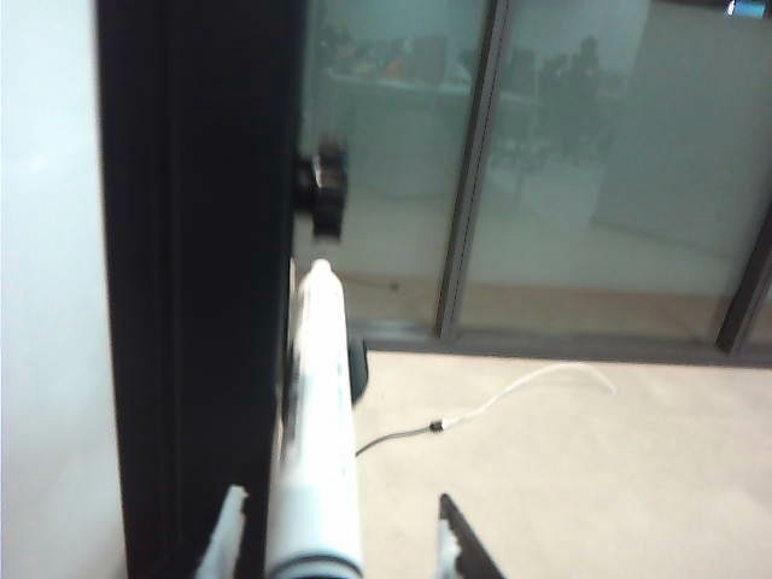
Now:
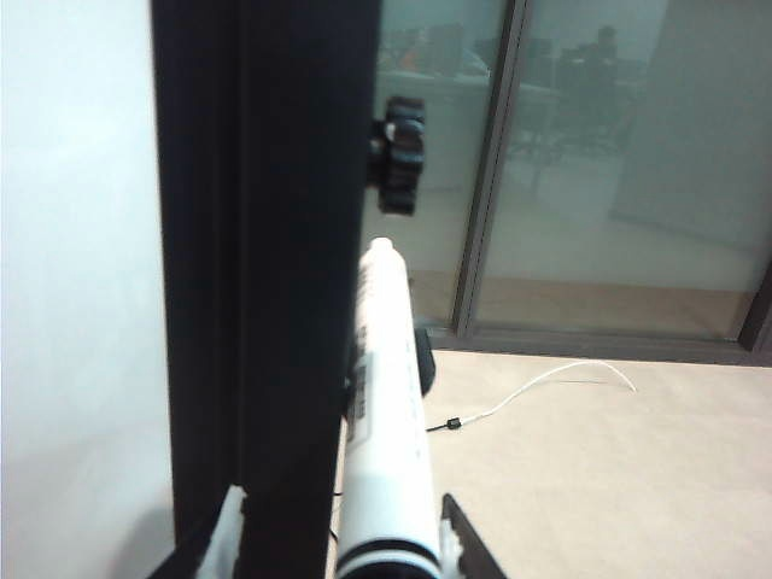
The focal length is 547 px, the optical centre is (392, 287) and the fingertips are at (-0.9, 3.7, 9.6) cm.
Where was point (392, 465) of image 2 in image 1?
[318, 483]
